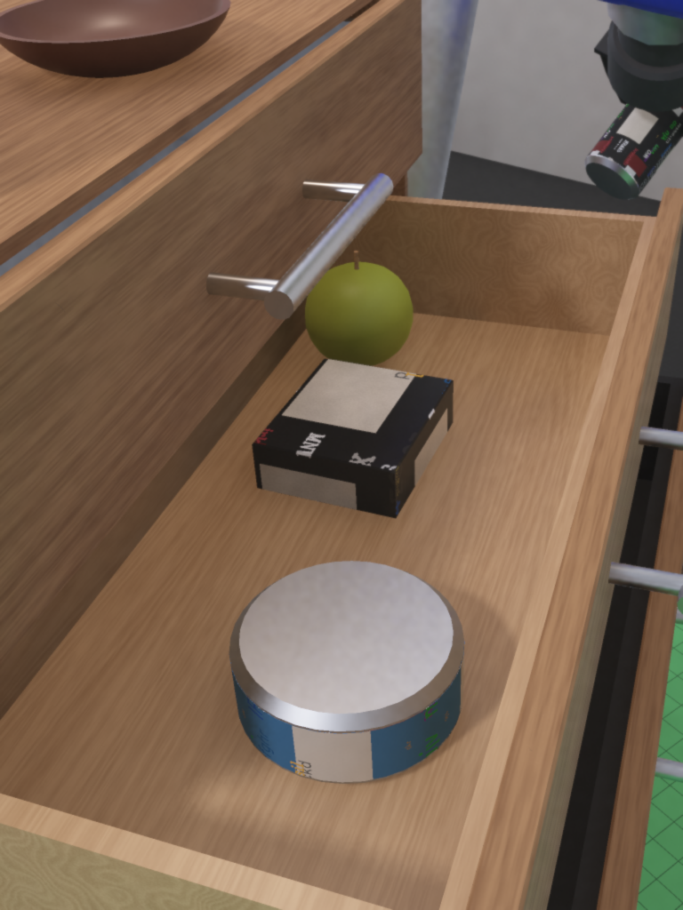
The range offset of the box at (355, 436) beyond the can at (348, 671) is 13.2 cm.
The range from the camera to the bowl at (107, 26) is 44.6 cm.
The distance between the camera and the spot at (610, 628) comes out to 55.8 cm.
